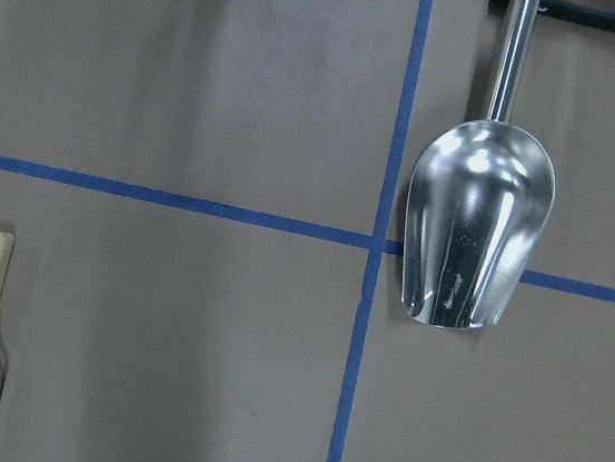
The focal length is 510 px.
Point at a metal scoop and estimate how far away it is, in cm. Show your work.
Pixel: (478, 231)
Edge pixels: (441, 135), (555, 188)
Size in the image = √((555 − 441)² + (188 − 135)²) = 126 px
True size ≈ 8.3 cm
Distance = focal length × true size ÷ size in the image = 510 × 8.3 ÷ 126 = 33.6 cm
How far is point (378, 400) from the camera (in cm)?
37.4
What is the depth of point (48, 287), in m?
0.37
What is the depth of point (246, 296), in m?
0.38
